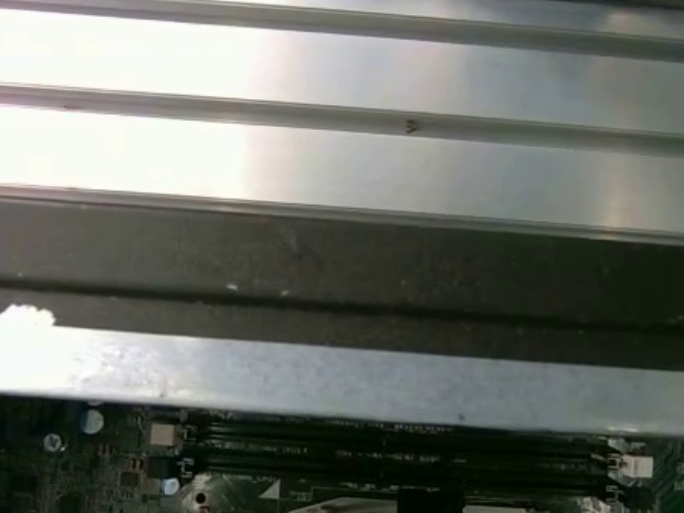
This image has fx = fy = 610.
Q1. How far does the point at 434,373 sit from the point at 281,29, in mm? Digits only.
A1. 222

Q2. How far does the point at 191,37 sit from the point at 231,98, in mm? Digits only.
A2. 30

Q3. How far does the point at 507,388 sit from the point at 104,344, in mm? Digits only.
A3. 38

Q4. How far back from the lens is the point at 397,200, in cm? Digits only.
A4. 23.7

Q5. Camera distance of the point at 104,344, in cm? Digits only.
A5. 5.8

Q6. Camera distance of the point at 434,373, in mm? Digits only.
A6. 56

